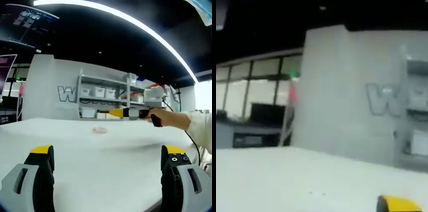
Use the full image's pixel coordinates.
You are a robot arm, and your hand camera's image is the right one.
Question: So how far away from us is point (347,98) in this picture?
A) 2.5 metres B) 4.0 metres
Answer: A)

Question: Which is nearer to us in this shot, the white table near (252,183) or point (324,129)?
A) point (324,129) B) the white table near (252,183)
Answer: B)

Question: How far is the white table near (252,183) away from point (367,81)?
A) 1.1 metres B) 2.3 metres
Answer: B)

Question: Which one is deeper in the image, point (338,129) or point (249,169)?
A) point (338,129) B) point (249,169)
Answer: A)

